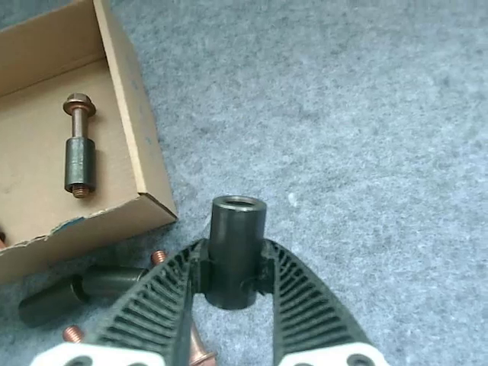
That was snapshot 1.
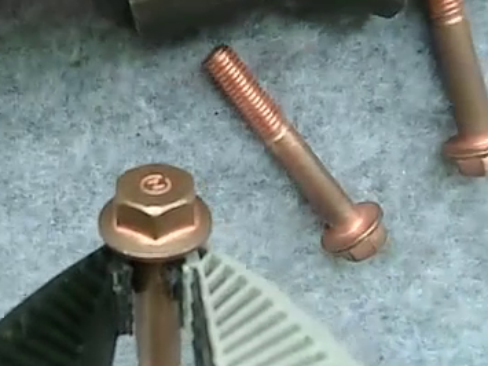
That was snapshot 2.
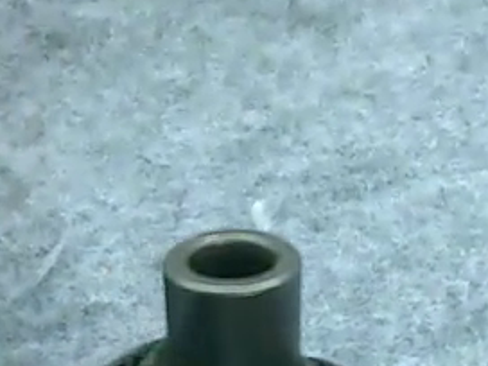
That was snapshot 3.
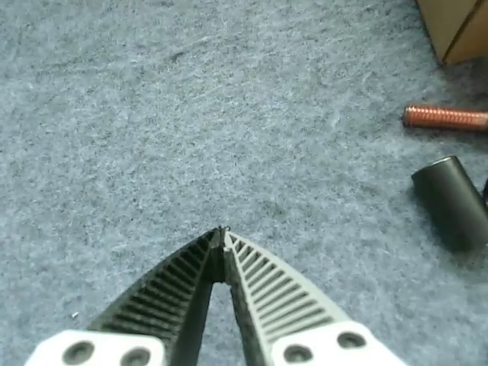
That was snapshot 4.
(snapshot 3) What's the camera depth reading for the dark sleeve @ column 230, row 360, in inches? 4.1 inches
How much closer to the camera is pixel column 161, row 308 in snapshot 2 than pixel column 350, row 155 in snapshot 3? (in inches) 3.5 inches
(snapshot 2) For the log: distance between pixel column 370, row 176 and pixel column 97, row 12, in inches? 3.7 inches
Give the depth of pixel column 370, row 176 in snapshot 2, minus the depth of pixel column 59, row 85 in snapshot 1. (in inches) -2.9 inches
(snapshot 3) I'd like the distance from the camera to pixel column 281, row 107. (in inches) 8.6 inches
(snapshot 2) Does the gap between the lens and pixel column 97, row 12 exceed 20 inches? no
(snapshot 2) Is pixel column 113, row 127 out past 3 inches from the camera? yes
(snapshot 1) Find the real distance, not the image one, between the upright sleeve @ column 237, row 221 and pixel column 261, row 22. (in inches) 8.2 inches
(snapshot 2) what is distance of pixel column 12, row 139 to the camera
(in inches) 6.8 inches
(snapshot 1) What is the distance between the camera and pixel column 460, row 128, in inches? 8.5 inches
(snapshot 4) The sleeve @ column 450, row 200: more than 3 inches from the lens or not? yes
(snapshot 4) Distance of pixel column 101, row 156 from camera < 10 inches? yes
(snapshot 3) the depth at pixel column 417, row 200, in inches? 8.1 inches
